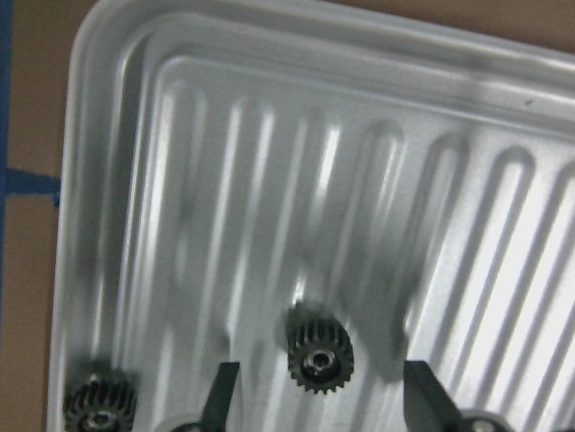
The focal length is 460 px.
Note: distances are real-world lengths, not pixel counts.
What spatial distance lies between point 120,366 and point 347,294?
83 millimetres

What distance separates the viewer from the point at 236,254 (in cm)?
14.8

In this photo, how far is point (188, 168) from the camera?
0.141m

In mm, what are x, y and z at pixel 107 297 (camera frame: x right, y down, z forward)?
(-60, 27, 152)

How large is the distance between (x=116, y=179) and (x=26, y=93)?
0.037m

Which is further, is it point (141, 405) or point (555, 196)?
point (141, 405)

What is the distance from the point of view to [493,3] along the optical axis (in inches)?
5.08

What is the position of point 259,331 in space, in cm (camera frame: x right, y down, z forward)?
(-1.0, 3.9, 15.5)

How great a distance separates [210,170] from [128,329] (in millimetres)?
63

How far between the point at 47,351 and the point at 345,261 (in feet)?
0.362

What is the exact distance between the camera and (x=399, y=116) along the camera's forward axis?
136 millimetres

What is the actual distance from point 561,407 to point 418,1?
0.144 m

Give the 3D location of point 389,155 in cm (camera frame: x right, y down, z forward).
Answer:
(3.1, -1.8, 13.9)

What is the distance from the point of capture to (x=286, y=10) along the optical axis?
124mm

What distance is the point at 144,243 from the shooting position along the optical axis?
14.8cm

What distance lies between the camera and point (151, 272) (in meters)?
0.150

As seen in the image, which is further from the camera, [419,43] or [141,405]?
[141,405]

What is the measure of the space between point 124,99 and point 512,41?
4.48 inches

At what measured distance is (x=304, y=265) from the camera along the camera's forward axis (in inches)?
5.85

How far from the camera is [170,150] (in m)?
0.140

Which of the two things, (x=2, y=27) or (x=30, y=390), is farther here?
(x=30, y=390)
